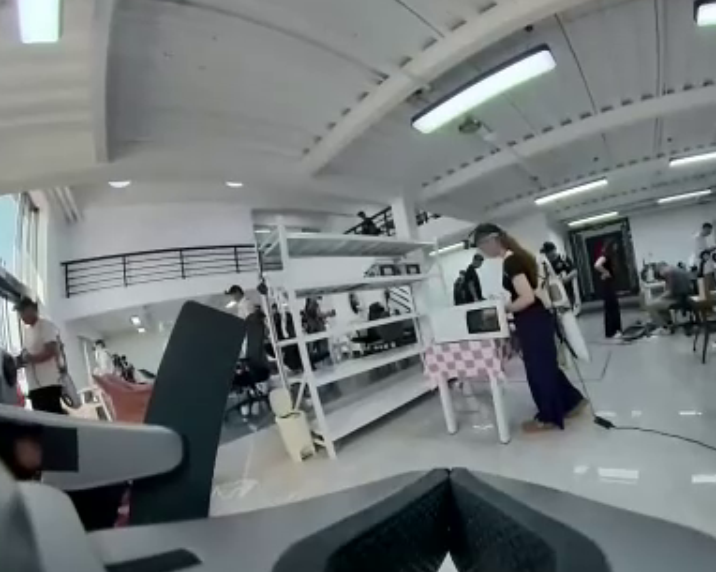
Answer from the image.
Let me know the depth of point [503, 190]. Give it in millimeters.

4450 mm.

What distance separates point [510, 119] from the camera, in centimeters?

I'd estimate 265.8 cm.

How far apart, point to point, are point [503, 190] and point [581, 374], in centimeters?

344.5 cm

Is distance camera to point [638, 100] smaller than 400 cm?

yep

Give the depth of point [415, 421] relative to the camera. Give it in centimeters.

That's 244.3 cm.

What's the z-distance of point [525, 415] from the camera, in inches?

Depth: 72.0 in.

